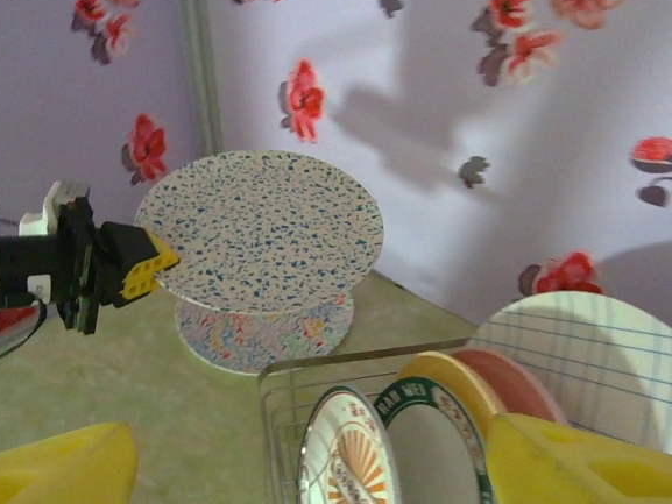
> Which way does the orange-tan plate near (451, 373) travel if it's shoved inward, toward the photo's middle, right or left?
left
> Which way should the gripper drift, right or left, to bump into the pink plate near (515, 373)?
right
